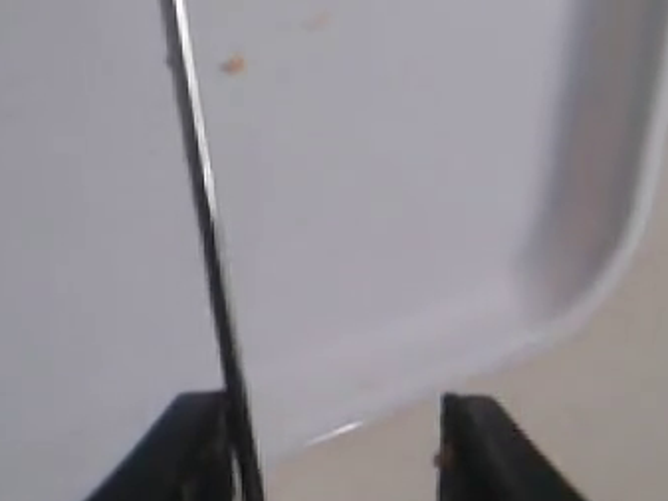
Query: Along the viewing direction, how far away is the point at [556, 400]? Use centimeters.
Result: It's about 23.9 centimeters away.
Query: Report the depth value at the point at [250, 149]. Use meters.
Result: The depth is 0.156 meters.
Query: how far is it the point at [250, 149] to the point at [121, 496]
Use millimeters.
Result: About 76 millimeters.
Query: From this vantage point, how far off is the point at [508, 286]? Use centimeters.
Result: It's about 20.4 centimeters away.
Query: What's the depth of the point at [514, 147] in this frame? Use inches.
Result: Roughly 7.4 inches.
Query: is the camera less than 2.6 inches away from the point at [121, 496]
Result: No.
